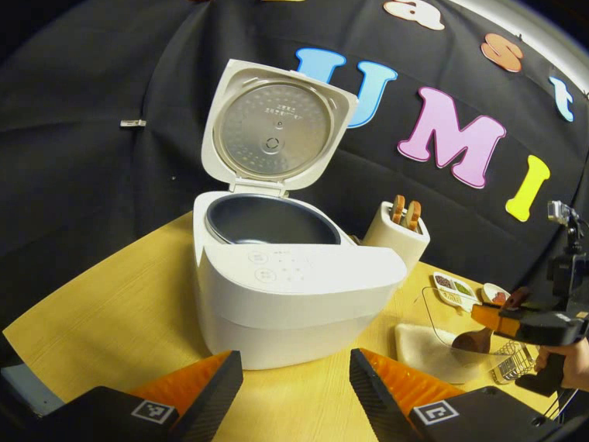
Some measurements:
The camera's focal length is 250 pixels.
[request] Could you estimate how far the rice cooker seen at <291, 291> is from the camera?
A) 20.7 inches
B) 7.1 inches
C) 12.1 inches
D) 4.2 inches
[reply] B
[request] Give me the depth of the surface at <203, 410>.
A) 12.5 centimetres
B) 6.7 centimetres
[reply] B
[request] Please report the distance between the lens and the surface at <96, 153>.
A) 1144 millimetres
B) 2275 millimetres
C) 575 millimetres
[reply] C
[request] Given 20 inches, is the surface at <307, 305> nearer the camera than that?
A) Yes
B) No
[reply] A
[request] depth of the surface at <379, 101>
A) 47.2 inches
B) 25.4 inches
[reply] B
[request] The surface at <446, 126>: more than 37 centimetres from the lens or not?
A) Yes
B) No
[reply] A
